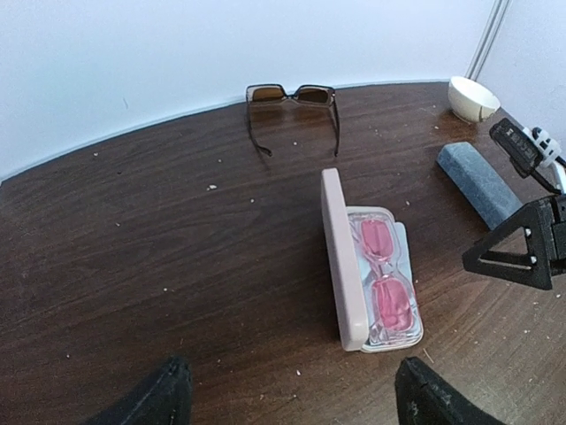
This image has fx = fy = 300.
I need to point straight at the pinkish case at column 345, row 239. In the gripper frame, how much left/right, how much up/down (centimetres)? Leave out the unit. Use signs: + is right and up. [4.0, -2.1]
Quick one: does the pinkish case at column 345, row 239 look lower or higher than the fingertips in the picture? higher
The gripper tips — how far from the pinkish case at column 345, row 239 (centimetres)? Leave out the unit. 14.9
